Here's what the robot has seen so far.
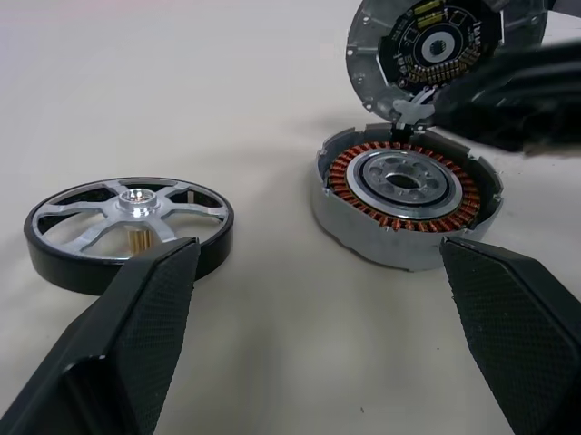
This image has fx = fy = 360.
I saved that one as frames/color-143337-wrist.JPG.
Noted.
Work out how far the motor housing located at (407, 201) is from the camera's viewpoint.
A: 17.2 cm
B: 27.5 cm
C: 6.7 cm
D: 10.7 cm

A

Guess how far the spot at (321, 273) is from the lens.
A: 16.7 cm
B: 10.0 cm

A

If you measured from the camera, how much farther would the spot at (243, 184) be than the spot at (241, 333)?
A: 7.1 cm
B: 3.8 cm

A

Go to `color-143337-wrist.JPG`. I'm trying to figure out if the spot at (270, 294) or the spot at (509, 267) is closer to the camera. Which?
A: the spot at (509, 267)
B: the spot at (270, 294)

A

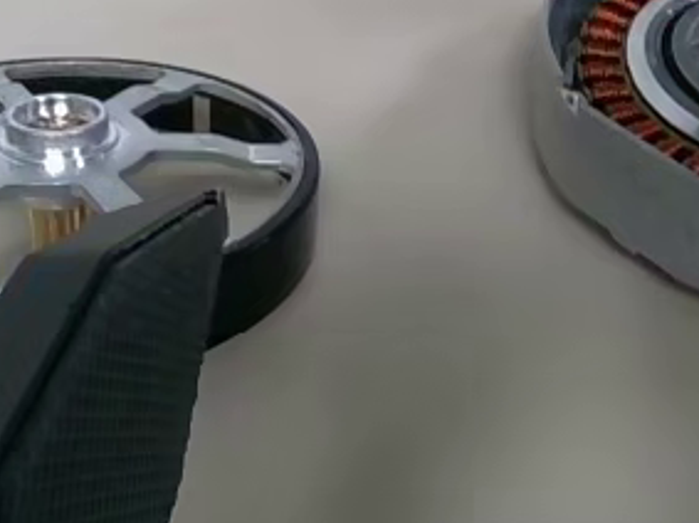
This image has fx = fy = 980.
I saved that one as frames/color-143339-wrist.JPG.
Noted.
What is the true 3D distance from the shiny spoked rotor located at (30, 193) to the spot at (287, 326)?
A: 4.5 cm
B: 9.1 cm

A

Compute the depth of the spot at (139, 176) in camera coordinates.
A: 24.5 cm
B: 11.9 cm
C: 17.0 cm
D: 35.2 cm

C

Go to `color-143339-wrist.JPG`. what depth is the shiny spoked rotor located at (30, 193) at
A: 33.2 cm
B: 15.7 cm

B

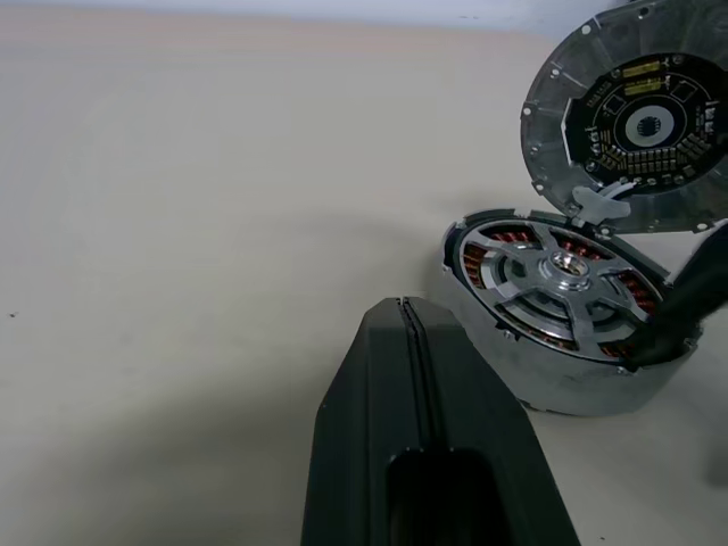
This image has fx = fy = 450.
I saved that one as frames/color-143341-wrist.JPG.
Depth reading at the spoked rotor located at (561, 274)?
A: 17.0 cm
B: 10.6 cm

A

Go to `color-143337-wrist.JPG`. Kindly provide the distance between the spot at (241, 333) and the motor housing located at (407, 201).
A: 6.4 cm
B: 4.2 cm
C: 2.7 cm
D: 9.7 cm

D

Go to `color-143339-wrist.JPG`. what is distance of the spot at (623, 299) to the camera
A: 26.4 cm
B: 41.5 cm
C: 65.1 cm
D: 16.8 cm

D

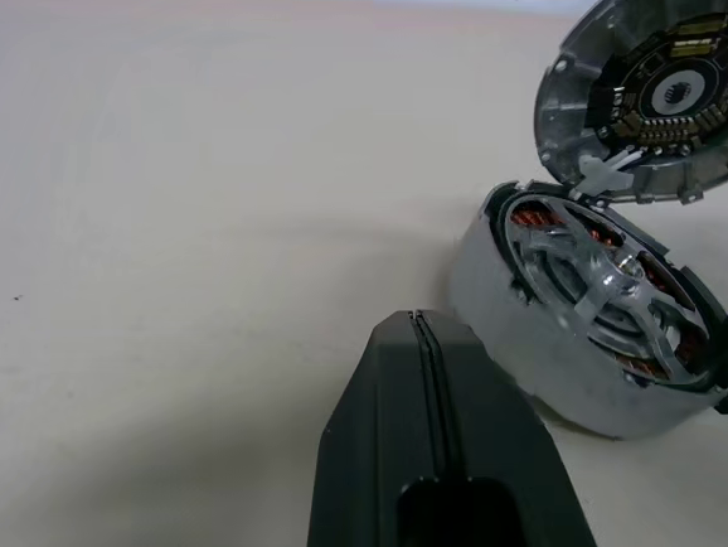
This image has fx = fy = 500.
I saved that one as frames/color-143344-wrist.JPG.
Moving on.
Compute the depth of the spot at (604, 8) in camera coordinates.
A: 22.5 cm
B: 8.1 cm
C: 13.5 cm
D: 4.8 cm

C

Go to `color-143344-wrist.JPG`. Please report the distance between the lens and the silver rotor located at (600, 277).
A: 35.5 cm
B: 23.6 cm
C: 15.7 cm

C

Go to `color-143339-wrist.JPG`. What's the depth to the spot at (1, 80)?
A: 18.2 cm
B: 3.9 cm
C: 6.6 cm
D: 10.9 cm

A

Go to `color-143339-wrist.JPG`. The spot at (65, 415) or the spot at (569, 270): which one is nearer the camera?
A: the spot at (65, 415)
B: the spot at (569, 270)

A

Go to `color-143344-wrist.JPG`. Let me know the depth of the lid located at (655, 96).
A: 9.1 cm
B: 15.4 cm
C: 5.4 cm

B

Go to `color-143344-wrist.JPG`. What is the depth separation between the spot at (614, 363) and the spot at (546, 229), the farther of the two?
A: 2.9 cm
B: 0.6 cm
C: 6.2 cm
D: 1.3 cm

A

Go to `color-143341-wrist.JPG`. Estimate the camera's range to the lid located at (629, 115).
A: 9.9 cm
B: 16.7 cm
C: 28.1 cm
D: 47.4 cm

B

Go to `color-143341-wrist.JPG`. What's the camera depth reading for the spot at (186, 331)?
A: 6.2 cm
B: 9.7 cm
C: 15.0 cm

C

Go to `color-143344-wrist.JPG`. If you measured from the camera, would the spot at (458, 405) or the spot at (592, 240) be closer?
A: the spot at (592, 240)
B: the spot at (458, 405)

B

